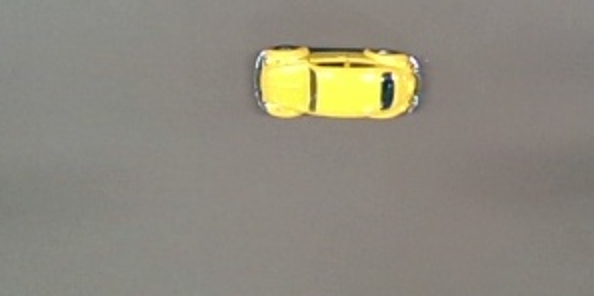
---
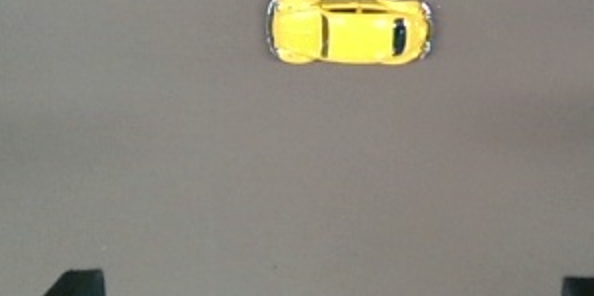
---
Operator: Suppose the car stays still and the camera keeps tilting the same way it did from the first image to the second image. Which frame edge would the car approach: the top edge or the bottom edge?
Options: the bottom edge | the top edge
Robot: the top edge
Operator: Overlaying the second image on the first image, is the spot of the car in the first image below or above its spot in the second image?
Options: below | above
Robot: below
